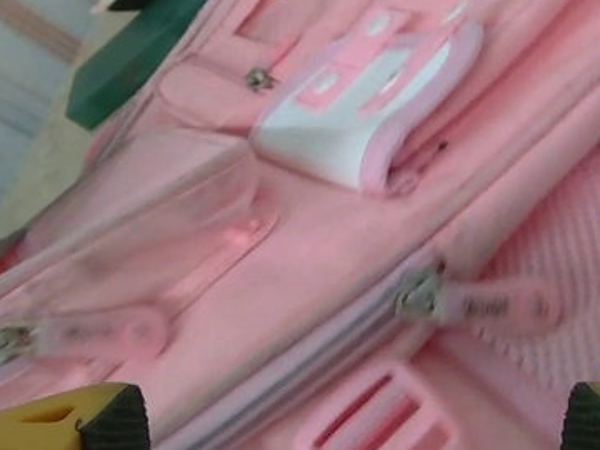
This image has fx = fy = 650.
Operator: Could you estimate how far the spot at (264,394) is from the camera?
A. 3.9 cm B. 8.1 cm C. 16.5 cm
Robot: C
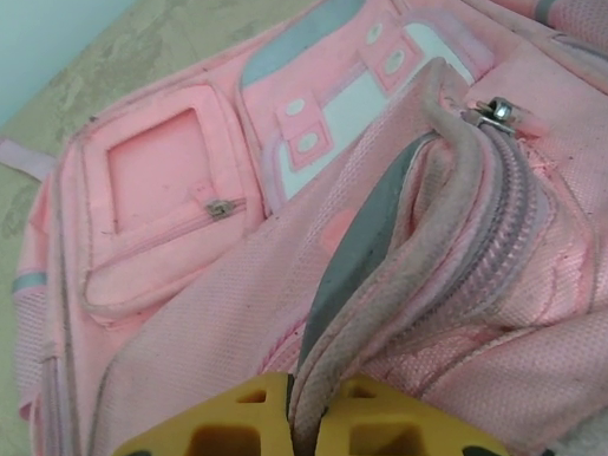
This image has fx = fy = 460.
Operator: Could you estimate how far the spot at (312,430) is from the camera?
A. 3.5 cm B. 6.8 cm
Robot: B
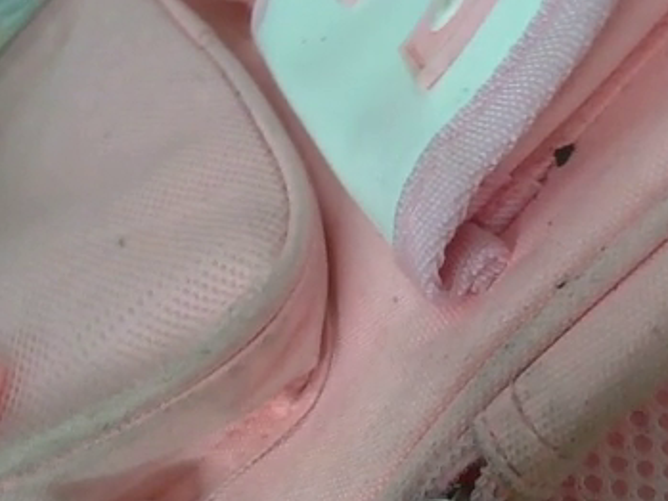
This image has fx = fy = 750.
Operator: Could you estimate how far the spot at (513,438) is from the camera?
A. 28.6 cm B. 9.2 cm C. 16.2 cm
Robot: B
